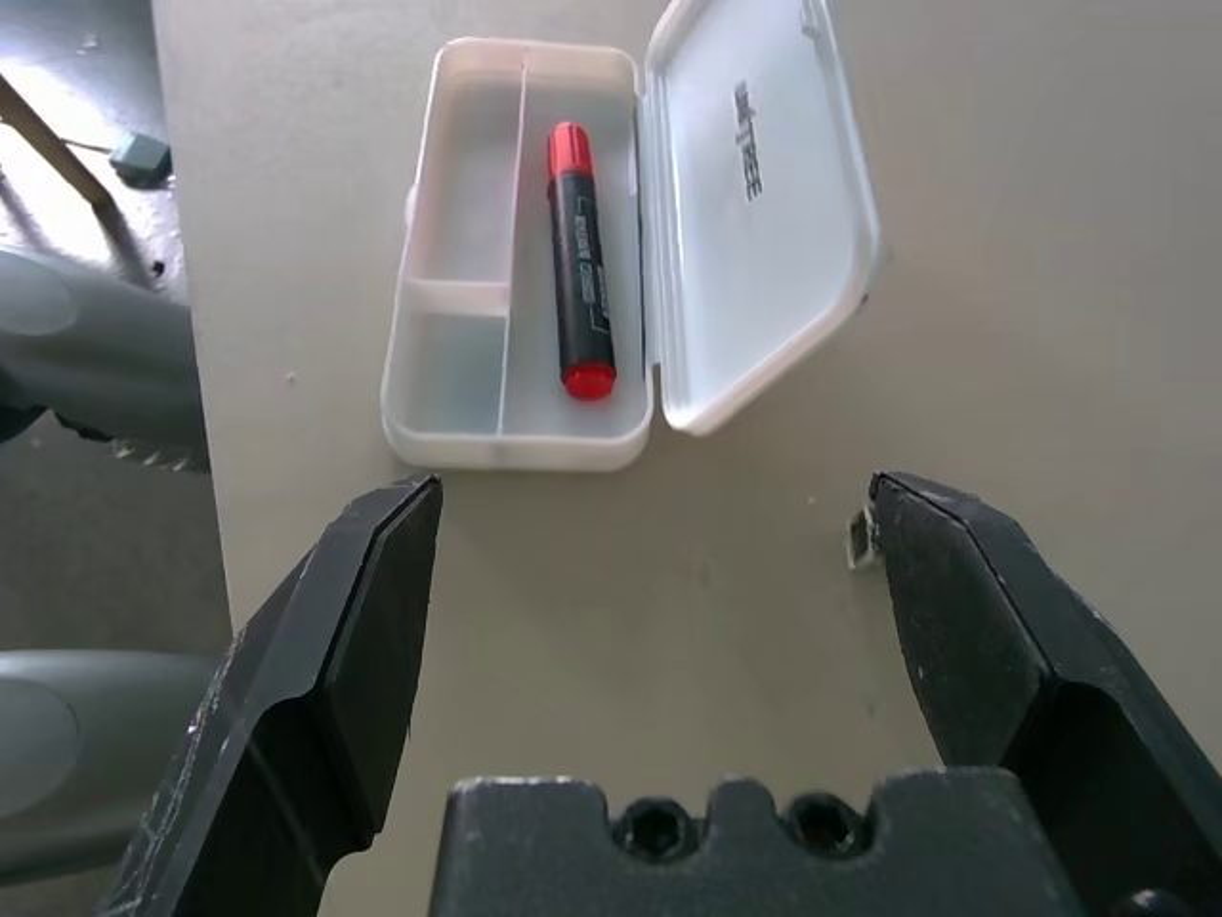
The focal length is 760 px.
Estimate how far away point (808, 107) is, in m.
0.22
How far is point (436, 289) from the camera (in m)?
0.26
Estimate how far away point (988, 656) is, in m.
0.09
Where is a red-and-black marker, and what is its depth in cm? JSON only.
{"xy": [583, 258], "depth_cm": 26.9}
